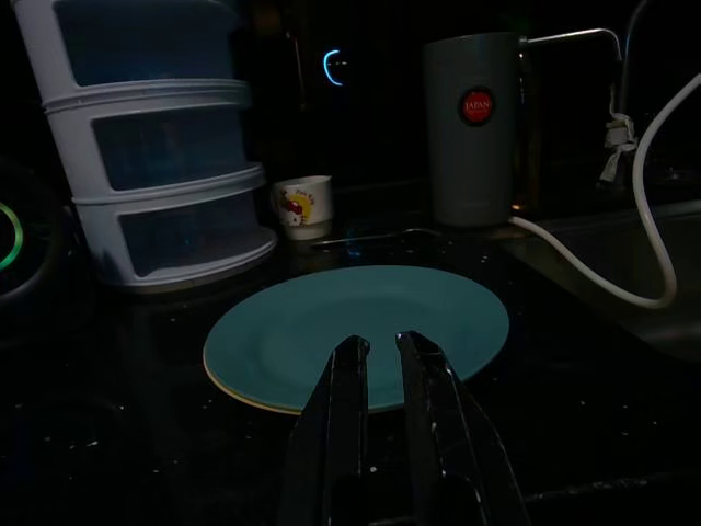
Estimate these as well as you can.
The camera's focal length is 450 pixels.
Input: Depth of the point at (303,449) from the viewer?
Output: From the lens, the point at (303,449) is about 7.5 centimeters away.
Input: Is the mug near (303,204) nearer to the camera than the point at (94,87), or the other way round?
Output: Between the point at (94,87) and the mug near (303,204), the lens is nearest to the point at (94,87).
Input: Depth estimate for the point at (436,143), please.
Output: Relative to the camera, the point at (436,143) sits at a depth of 59.9 centimeters.
